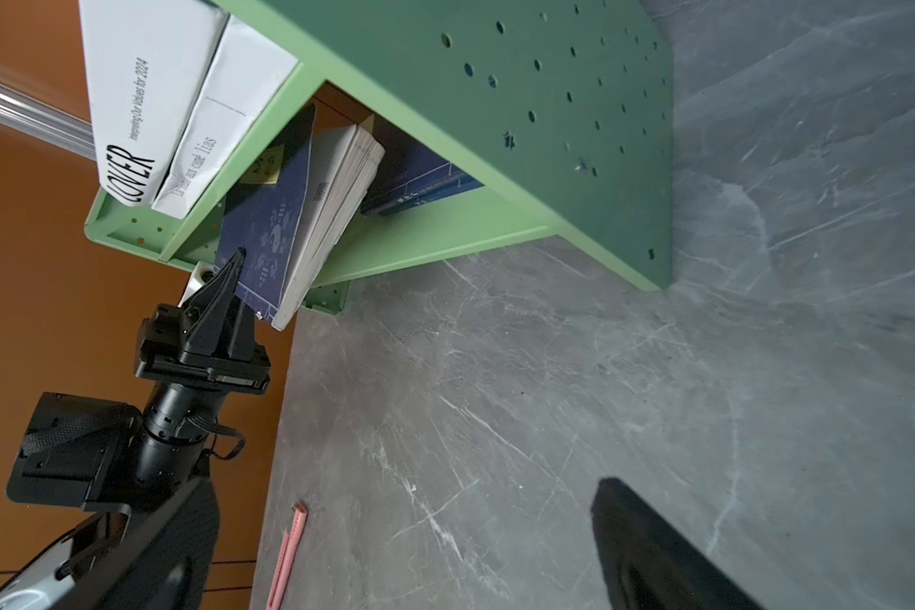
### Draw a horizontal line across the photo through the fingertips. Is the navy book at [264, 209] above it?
yes

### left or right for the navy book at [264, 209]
left

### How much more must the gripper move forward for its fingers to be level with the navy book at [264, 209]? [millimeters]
246

